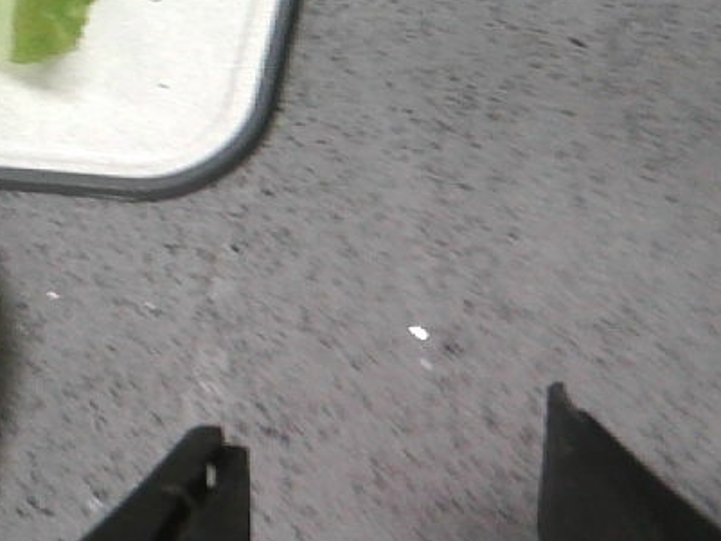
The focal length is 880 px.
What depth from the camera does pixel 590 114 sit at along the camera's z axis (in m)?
0.319

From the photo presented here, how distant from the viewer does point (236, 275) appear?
0.305 metres

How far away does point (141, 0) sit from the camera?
0.361 meters

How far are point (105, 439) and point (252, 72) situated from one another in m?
0.144

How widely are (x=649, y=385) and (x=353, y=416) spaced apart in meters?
0.092

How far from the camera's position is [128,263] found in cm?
31.1

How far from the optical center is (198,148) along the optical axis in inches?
12.67

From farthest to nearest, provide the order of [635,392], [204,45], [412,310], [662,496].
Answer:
1. [204,45]
2. [412,310]
3. [635,392]
4. [662,496]

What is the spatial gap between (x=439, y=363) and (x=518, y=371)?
2.5cm

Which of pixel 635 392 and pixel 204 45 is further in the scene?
pixel 204 45

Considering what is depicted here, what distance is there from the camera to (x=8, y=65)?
1.155ft

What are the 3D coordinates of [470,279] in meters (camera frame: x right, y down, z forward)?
(0.037, 0.003, 0.294)

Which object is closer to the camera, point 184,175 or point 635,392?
point 635,392

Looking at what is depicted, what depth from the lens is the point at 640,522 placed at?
84 millimetres

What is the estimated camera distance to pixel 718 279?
0.935ft

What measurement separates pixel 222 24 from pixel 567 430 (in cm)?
28.2

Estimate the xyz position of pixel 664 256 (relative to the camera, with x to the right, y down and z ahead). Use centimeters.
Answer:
(10.0, -0.5, 29.1)

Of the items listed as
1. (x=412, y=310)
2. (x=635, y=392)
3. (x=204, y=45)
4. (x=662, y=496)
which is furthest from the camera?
(x=204, y=45)

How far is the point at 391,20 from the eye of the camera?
0.349 meters

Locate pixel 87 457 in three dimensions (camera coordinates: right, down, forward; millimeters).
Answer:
(-85, 58, 281)

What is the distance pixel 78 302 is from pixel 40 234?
0.033 m

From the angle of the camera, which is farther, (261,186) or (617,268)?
(261,186)

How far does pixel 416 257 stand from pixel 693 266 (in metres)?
0.090
